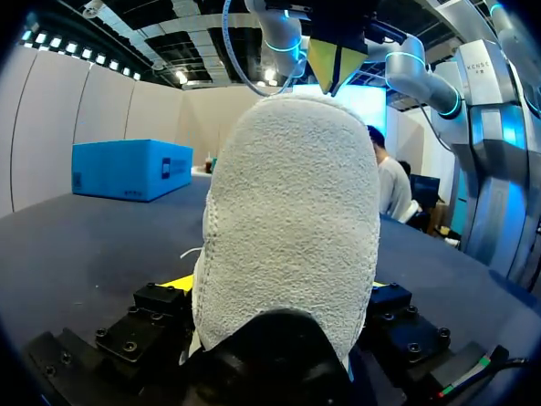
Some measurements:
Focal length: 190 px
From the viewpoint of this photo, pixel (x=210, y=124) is 93.1 inches away.
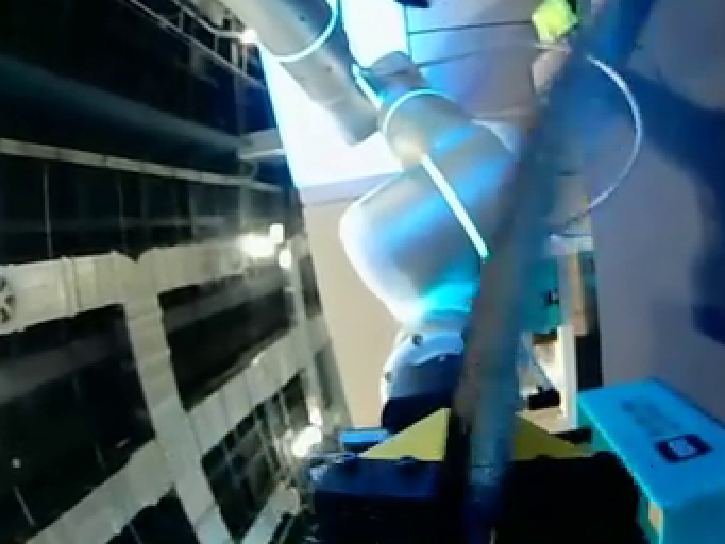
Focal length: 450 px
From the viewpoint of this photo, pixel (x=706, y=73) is 13.4 inches away.
